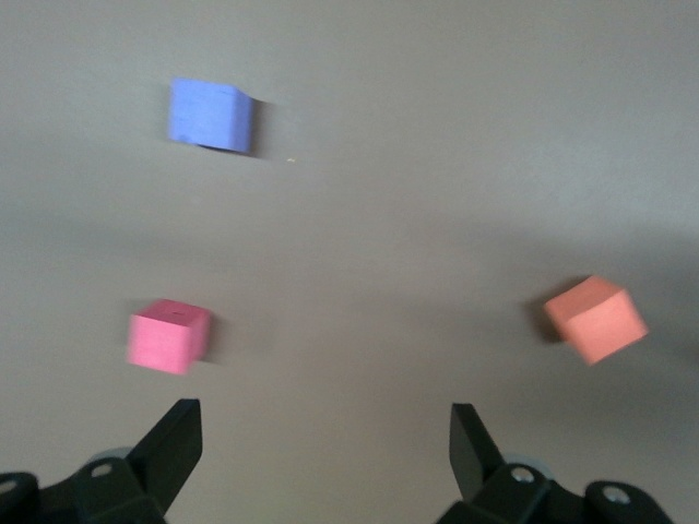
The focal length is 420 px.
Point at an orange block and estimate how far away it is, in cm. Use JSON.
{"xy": [595, 318], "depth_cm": 43.2}
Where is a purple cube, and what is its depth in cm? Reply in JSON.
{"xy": [210, 114], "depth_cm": 40.5}
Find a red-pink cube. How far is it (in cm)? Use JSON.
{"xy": [167, 336], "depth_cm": 46.0}
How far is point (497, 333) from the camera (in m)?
0.504
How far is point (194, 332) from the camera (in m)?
0.485
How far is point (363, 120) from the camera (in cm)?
45.6
